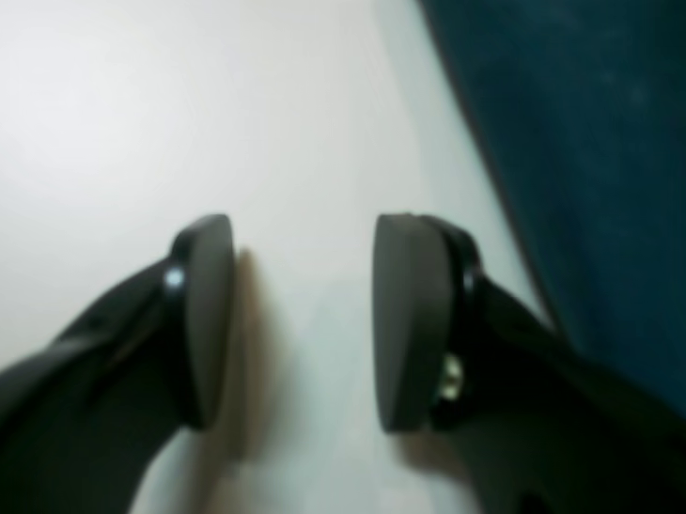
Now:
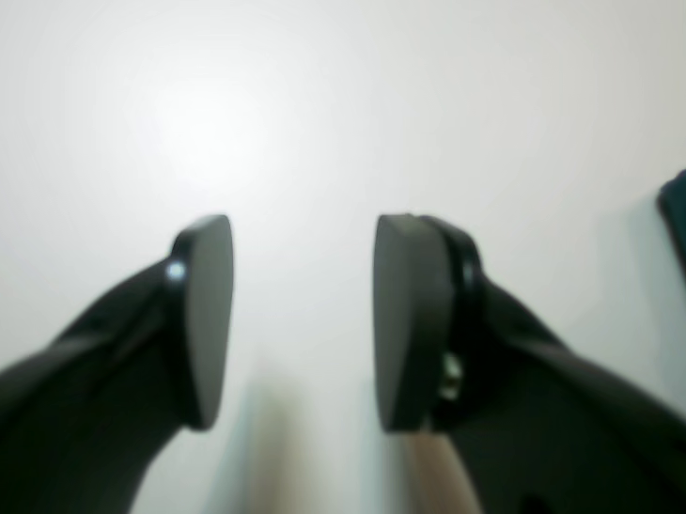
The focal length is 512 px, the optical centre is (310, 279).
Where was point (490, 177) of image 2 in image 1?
[129, 11]
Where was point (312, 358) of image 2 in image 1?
out of view
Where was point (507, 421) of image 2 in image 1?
on the gripper
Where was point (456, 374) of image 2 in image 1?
on the gripper
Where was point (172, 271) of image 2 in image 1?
on the gripper
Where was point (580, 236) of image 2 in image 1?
[261, 75]
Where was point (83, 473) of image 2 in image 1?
on the gripper
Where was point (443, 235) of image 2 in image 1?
on the gripper
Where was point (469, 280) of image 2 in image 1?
on the gripper
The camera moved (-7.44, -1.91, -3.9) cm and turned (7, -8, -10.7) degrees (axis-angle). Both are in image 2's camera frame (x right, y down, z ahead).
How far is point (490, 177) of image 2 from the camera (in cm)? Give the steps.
Same point in image 1: (129, 11)
Lens distortion: small
Without the rotation = (129, 11) rotated by (-7, 8, 10.7) degrees = (256, 73)
Disparity in x = 256 − 490 = -234 px
Pixels from centre = 256 − 310 = -54 px
Depth = (focal length × move right − pixels from centre × move ahead) ÷ disparity = (512 × (-7.44) − (-54) × (-3.9)) ÷ (-234) = (-3809.28 − 210.6) ÷ (-234) = -4019.88 ÷ (-234) = 17.2 cm
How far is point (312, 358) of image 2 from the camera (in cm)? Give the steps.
Same point in image 1: out of view, so can't triangulate
Estimated depth ≈ 16.0 cm
